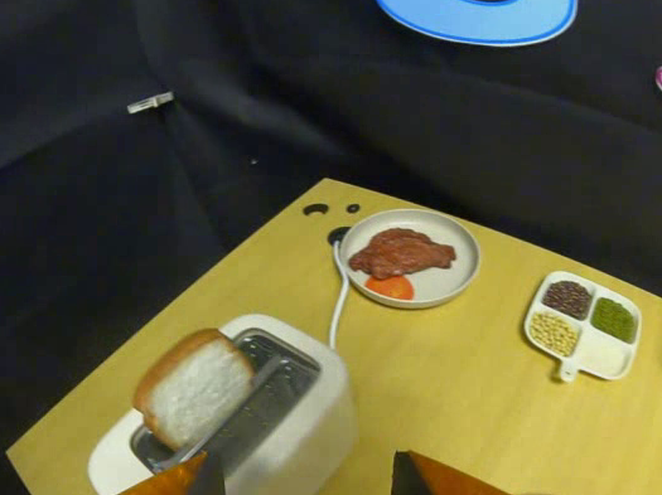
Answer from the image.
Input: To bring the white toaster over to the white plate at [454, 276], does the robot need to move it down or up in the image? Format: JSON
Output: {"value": "up"}
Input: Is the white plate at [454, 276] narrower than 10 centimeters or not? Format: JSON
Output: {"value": false}
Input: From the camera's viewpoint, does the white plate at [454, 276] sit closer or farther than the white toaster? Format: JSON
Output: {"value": "farther"}
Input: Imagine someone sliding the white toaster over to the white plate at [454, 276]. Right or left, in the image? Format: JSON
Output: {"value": "right"}
